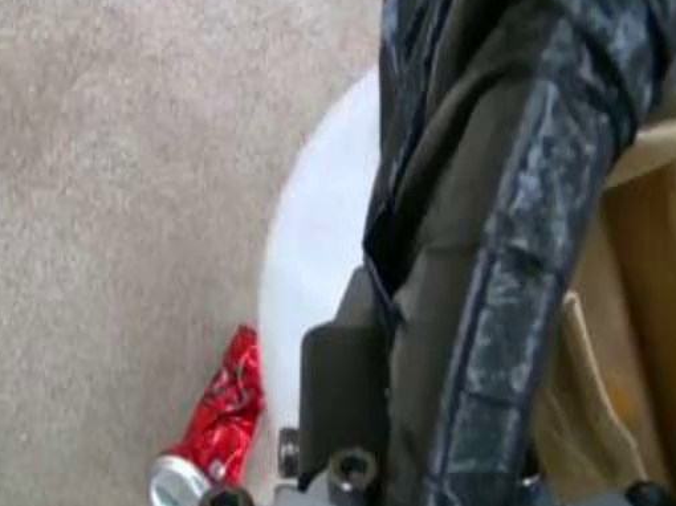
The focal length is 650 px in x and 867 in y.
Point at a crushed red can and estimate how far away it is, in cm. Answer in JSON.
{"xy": [210, 457], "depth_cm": 44.6}
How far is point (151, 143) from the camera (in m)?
0.488
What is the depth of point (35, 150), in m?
0.441
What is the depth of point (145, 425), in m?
0.460
